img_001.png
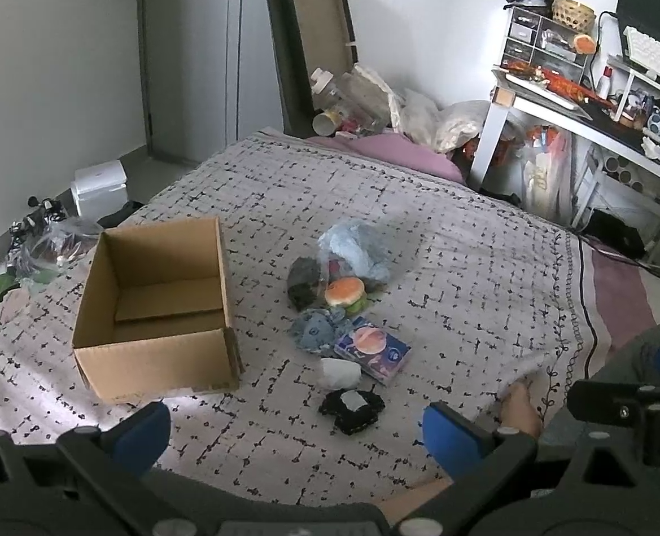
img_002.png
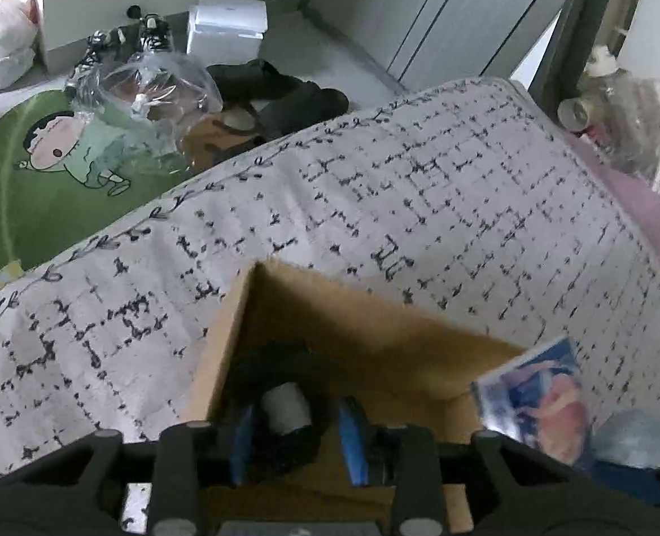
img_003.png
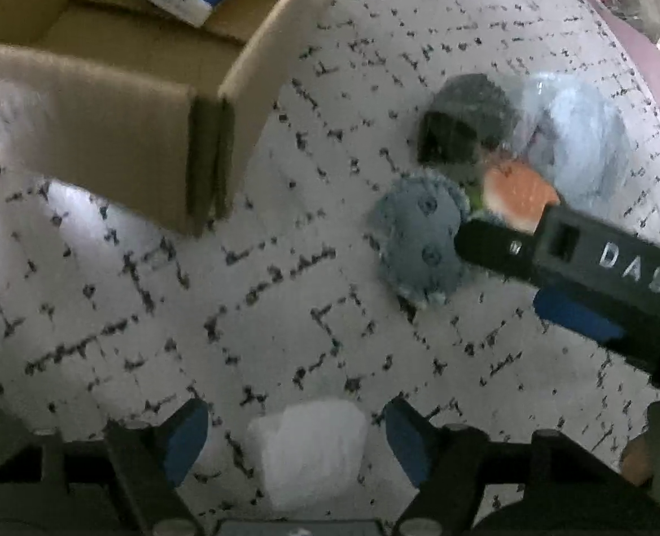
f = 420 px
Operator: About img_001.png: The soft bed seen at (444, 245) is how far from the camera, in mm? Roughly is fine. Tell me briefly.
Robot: It's about 658 mm away.
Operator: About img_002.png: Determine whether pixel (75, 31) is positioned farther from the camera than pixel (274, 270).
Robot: yes
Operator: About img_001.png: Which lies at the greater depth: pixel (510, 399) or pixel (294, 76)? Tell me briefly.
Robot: Pixel (294, 76), it's more distant.
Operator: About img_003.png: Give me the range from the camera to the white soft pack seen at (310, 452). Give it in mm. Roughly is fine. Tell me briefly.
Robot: Estimated at 169 mm.
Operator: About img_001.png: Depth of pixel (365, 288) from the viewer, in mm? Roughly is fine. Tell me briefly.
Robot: Pixel (365, 288) sits about 511 mm away.
